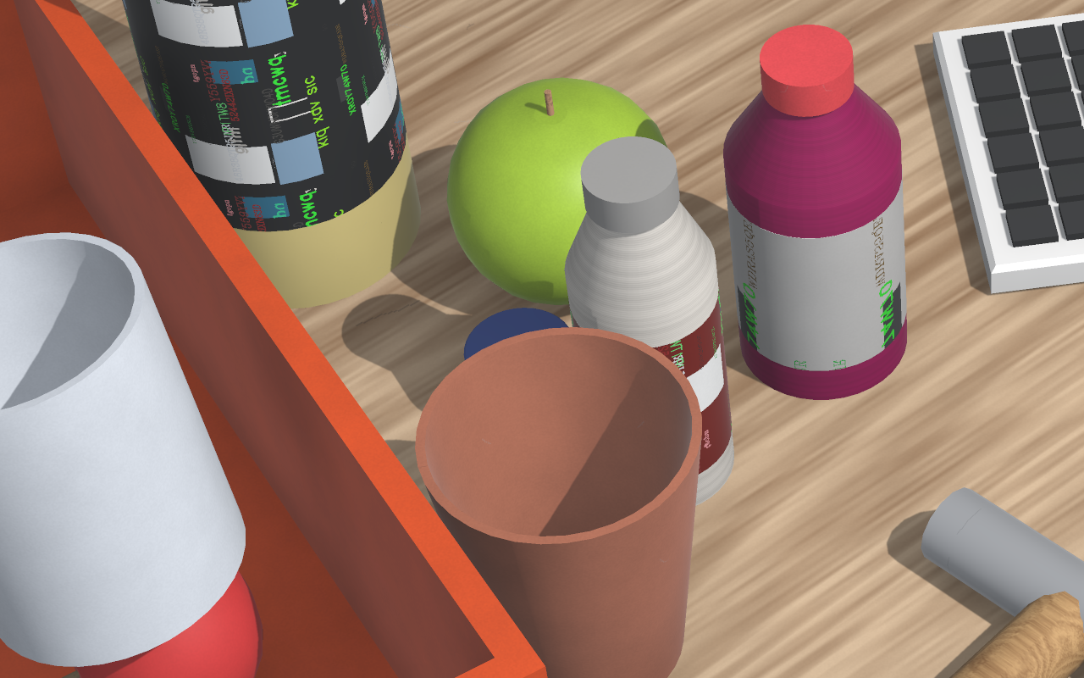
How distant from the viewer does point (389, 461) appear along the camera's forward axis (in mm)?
912

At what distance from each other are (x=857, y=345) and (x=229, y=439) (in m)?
0.222

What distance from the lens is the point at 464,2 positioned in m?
1.237

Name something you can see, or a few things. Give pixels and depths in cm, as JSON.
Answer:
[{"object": "bottle", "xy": [816, 223], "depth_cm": 100.8}]

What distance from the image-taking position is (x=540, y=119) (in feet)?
3.519

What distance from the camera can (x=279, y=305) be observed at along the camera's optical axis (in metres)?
0.961

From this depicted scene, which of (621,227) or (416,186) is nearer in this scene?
(621,227)

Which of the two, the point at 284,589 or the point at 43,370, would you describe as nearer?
the point at 43,370

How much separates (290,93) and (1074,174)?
28.3 centimetres

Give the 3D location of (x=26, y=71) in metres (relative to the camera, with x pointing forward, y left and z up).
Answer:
(1.142, 0.190, 0.099)

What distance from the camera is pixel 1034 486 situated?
103.4 cm

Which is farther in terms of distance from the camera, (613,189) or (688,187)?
(688,187)

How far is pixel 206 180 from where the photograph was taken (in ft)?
3.579

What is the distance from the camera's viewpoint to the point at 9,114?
1150 millimetres

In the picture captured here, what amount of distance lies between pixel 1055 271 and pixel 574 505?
20.3 centimetres

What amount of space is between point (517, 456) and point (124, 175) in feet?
0.594

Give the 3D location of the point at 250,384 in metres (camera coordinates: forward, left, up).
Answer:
(1.019, 0.096, -0.015)

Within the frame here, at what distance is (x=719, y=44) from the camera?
120.3cm
